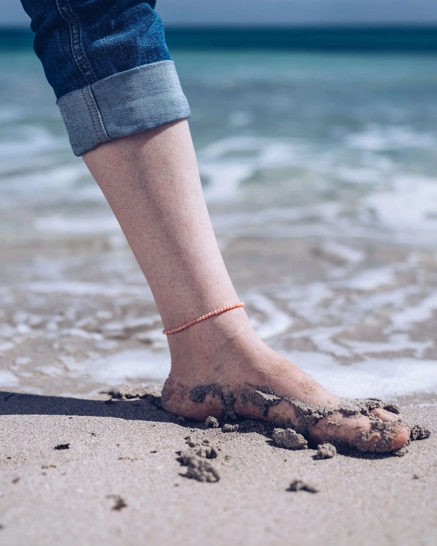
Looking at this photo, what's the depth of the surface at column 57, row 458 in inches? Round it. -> 30 in
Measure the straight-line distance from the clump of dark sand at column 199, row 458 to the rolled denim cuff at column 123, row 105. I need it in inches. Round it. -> 13 in
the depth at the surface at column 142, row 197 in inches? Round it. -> 33 in
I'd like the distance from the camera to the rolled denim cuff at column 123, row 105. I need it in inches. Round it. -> 32 in
